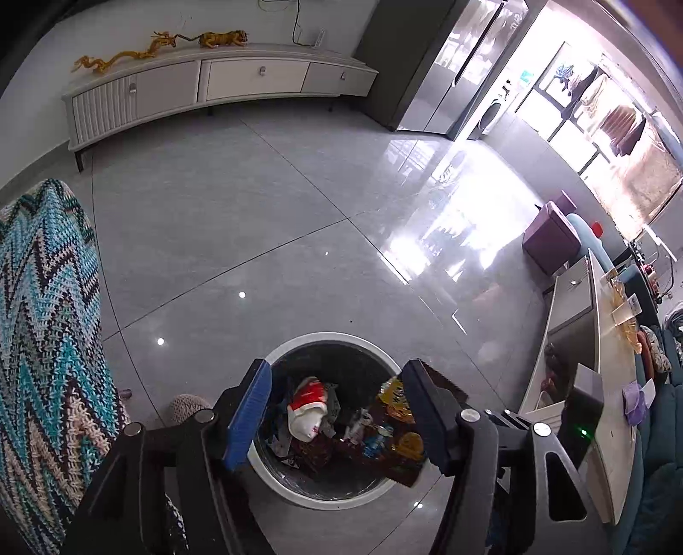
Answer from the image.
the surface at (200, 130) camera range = 92.5 centimetres
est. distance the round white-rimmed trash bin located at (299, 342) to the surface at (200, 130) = 117.9 centimetres
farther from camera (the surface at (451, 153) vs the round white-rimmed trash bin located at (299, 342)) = the surface at (451, 153)
